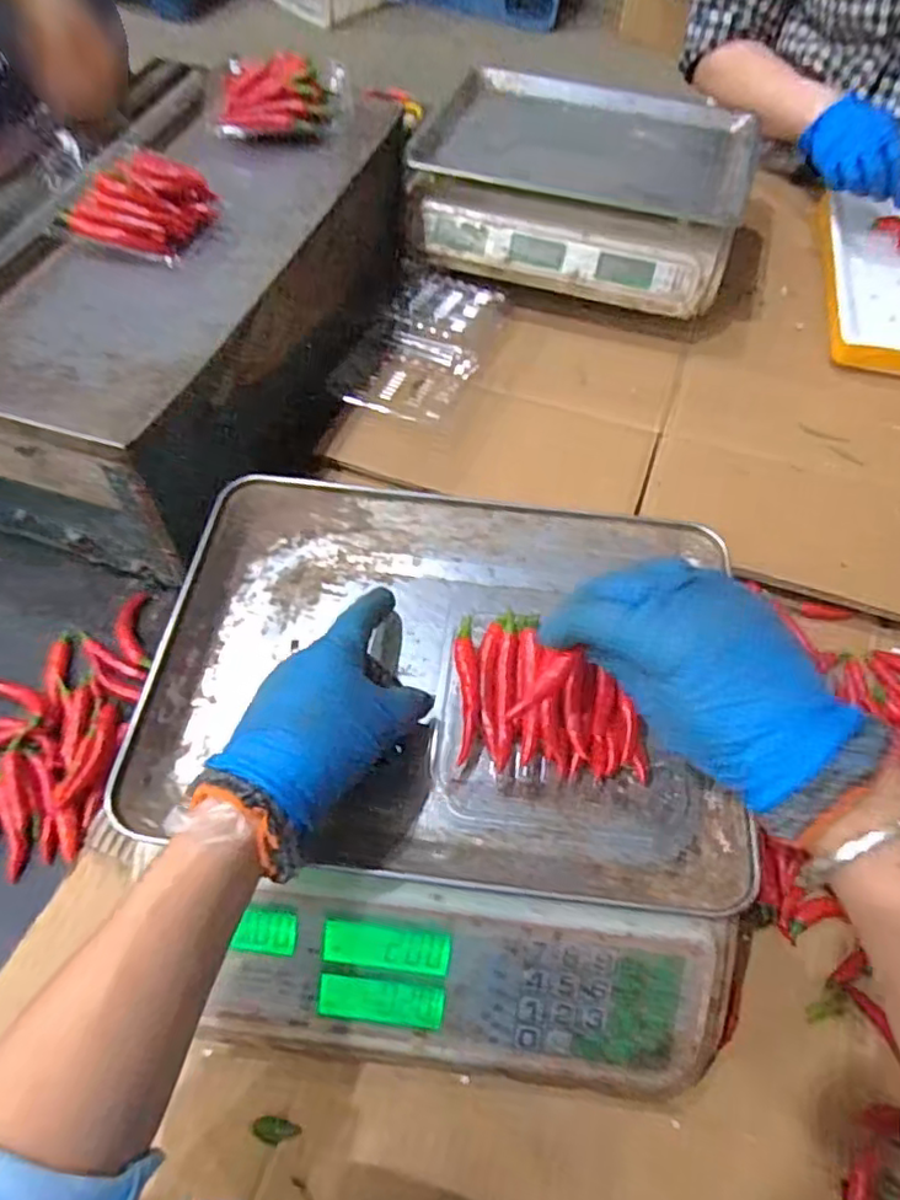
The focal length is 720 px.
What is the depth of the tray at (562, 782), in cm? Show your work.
Opposite edges: (434, 780), (703, 780)
Real span ≈ 14.7 cm
Span in pixels = 703 - 434 = 269 px
Depth = focal length * real span / span in pixels = 720 * 14.7 / 269 = 39.3 cm
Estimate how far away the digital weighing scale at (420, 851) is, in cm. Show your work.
Opposite edges: (106, 822), (753, 822)
Real span ≈ 39.8 cm
Span in pixels = 753 - 106 = 647 px
Depth = focal length * real span / span in pixels = 720 * 39.8 / 647 = 44.3 cm
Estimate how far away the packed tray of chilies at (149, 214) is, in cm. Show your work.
Opposite edges: (91, 180), (212, 226)
Real span ≈ 10.0 cm
Span in pixels = sqrt((212 - 91)^2 + (226 - 180)^2) = 129 px
Depth = focal length * real span / span in pixels = 720 * 10.0 / 129 = 55.8 cm
